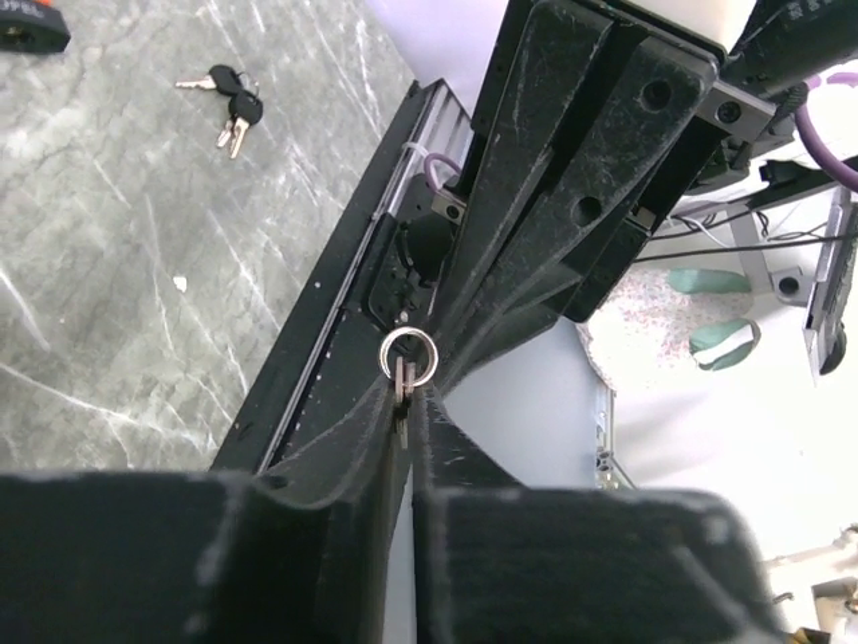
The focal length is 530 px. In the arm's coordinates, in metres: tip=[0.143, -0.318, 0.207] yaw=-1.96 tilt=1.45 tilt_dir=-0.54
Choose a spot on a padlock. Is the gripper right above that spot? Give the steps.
Padlock: at (34, 27)
Going straight down, the gripper lands at: (107, 475)
Offset right in the image: about -0.106 m
Offset up in the image: about 0.197 m
Image right, in the arm's axes = (cos(yaw), sin(yaw)) = (cos(-1.96), sin(-1.96)) = (-0.379, -0.925)
Image up, in the arm's axes = (-sin(yaw), cos(yaw)) = (0.925, -0.379)
Move = offset right * image right + offset up * image up = -0.106 * (-0.379, -0.925) + 0.197 * (0.925, -0.379) = (0.222, 0.023) m
Target = tip + move = (0.143, -0.318) + (0.222, 0.023) = (0.365, -0.295) m
Length of the move = sqrt(0.222^2 + 0.023^2) = 0.223 m
Lined up (within 0.02 m)? 0.223 >= 0.02, so no
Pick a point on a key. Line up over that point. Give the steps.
Key: at (221, 79)
Going straight down, the gripper lands at: (107, 475)
Offset right in the image: about -0.009 m (measured in the arm's xy plane; from this camera angle, the point appears right of the landing spot)
Offset up in the image: about 0.274 m
Image right, in the arm's axes = (cos(yaw), sin(yaw)) = (cos(-1.96), sin(-1.96)) = (-0.379, -0.925)
Image up, in the arm's axes = (-sin(yaw), cos(yaw)) = (0.925, -0.379)
Move = offset right * image right + offset up * image up = -0.009 * (-0.379, -0.925) + 0.274 * (0.925, -0.379) = (0.257, -0.096) m
Target = tip + move = (0.143, -0.318) + (0.257, -0.096) = (0.400, -0.414) m
Length of the move = sqrt(0.257^2 + (-0.096)^2) = 0.274 m
Lined up before the move (within 0.02 m)? 0.274 >= 0.02, so no
